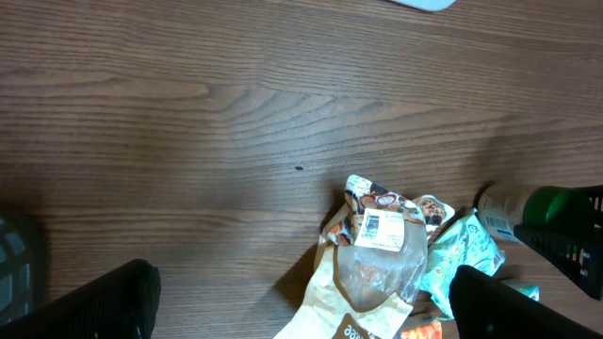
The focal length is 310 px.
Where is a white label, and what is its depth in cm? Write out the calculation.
Location: (382, 230)
Edge pixels: (377, 247), (383, 210)
Size in pixels = sqrt((383 - 377)**2 + (247 - 210)**2) = 37 px
Physical size ~ 3.6 cm
Depth = focal length * physical size / size in pixels = 310 * 3.6 / 37 = 30.2 cm
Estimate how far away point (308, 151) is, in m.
0.324
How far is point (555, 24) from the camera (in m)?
0.386
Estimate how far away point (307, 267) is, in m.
0.330
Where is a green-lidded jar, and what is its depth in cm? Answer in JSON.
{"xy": [551, 207], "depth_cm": 29.7}
